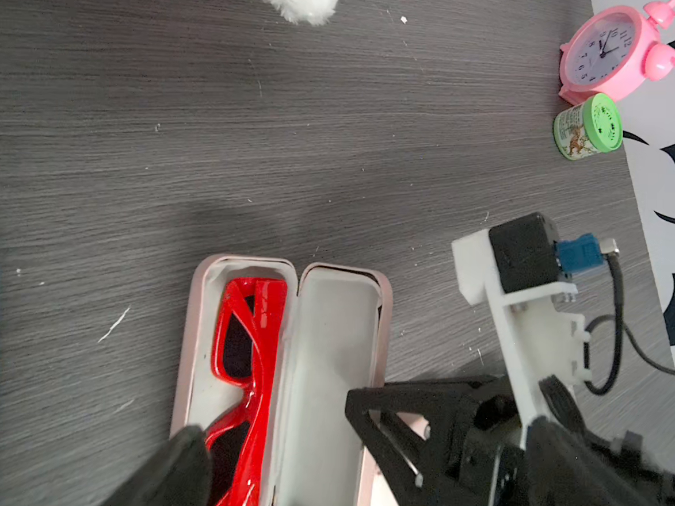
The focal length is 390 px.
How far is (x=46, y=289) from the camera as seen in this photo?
23.6cm

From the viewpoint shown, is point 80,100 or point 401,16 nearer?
point 80,100

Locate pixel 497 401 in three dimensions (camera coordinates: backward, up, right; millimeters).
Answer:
(-173, -62, 73)

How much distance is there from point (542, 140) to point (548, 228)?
37.1 cm

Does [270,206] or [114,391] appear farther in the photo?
[270,206]

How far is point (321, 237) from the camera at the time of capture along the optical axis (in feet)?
1.039

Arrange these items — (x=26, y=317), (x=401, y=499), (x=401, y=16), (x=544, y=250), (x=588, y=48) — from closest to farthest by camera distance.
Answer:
(x=544, y=250), (x=401, y=499), (x=26, y=317), (x=401, y=16), (x=588, y=48)

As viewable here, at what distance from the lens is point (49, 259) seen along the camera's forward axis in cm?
23.8

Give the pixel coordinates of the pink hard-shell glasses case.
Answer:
(331,376)

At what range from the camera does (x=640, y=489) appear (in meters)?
0.137

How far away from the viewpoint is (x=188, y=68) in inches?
11.11

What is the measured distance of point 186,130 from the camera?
278 millimetres

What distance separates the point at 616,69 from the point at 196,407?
21.51 inches

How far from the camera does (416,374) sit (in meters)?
0.345

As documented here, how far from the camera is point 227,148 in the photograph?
0.289 metres

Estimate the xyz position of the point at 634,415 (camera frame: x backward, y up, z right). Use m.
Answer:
(-0.490, -0.197, 0.388)

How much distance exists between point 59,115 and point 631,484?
1.108ft

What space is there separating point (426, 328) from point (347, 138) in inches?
6.96
